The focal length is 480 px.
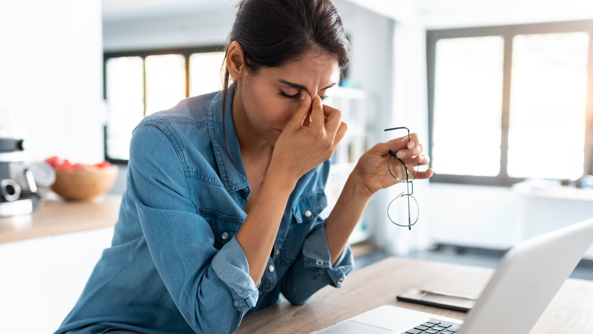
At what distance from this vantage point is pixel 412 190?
3.38 feet

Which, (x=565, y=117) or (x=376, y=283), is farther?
(x=565, y=117)

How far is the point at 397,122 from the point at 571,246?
4148 mm

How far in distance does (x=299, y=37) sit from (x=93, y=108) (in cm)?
189

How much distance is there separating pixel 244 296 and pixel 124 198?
38cm

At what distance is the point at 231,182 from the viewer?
3.30 feet

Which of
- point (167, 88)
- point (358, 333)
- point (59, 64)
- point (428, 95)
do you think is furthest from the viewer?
point (167, 88)

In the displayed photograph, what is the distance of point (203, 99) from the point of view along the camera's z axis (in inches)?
42.0

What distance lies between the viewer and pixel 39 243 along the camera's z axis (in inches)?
63.1

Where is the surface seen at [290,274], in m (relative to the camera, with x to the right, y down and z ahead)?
(-0.01, 0.25, 1.13)

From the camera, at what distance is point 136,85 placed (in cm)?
635

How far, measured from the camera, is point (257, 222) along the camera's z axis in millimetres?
859

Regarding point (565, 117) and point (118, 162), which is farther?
point (118, 162)

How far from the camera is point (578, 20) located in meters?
4.38

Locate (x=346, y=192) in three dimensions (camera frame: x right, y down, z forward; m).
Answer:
(0.12, 0.06, 1.14)

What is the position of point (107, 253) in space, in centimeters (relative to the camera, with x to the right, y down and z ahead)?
(-40, 18, 102)

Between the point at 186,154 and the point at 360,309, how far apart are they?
1.58 ft

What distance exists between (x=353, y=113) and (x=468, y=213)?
5.13 feet

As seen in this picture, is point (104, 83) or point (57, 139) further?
point (104, 83)

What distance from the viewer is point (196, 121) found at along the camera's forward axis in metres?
0.99

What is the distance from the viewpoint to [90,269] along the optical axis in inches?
71.6

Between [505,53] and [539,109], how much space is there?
64cm

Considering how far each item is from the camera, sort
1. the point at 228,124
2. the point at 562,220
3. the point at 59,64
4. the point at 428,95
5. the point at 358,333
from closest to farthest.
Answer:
the point at 358,333
the point at 228,124
the point at 59,64
the point at 562,220
the point at 428,95
